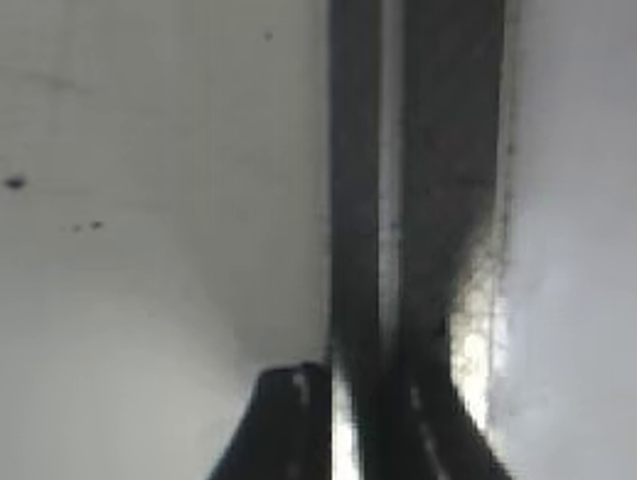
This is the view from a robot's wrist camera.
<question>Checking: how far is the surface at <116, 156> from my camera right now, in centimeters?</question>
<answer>around 10.7 centimeters</answer>
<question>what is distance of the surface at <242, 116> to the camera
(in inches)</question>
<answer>around 4.1 inches</answer>
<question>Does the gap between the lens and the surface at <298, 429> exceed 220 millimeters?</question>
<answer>no</answer>
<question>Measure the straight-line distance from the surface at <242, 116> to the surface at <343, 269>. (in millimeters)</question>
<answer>around 17 millimeters</answer>
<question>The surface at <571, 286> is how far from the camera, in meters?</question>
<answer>around 0.109 meters</answer>
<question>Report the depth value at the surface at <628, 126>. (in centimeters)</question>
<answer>around 10.2 centimeters</answer>
